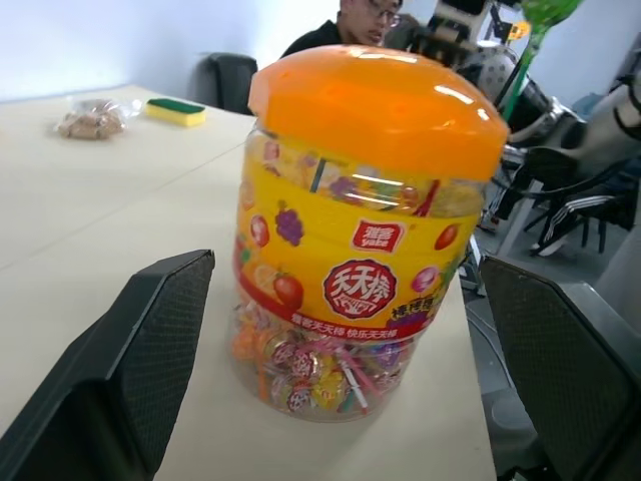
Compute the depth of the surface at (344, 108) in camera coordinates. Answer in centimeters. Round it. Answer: Close to 14 cm.
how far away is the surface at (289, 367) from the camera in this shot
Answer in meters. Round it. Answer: Its depth is about 0.20 m.
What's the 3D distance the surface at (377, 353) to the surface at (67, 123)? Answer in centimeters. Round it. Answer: Roughly 55 cm.
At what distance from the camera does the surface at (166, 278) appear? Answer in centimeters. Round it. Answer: The surface at (166, 278) sits about 7 cm away.
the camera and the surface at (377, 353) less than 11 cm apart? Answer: no
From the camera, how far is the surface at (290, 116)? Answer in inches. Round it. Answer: It's about 6 in away.
